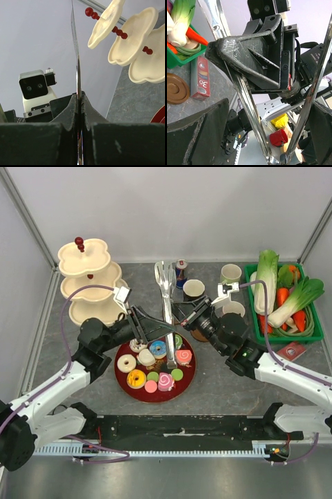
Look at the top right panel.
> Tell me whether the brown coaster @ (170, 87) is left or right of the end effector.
From what I can see, left.
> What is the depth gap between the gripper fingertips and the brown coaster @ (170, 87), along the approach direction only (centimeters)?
18.8 centimeters forward.
